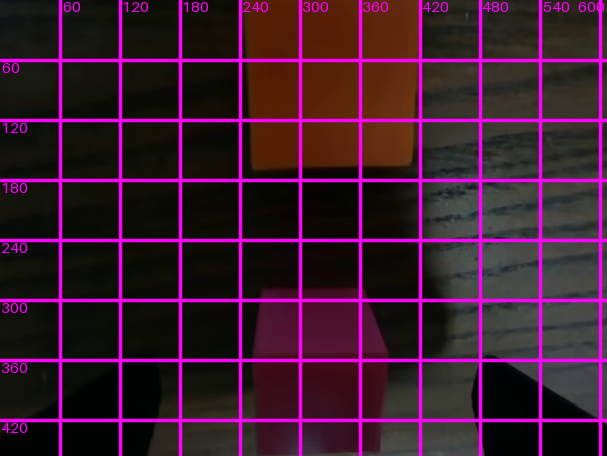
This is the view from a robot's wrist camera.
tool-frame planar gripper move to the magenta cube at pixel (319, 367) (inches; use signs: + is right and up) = 0.1, 0.7
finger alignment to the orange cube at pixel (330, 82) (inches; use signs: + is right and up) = 0.1, 2.7
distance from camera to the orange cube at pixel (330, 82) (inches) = 2.4
